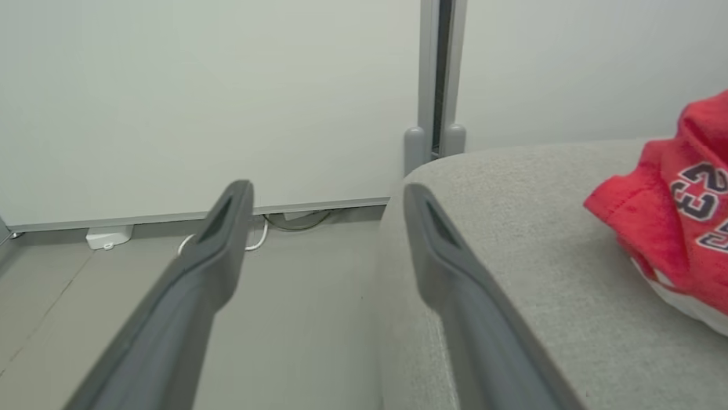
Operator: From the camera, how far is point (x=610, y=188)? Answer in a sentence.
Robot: The range from the camera to point (x=610, y=188) is 0.245 m.
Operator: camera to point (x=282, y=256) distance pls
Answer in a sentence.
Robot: The estimated depth of point (x=282, y=256) from the camera is 0.810 m.
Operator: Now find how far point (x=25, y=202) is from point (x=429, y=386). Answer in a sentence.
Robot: The distance separating point (x=429, y=386) and point (x=25, y=202) is roughly 0.939 m.
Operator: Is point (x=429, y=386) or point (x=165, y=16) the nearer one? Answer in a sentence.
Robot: From the camera's viewpoint, the closer of point (x=429, y=386) and point (x=165, y=16) is point (x=429, y=386).
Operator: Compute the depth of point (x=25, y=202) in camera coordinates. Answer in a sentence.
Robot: From the viewpoint of this photo, point (x=25, y=202) is 0.766 m away.
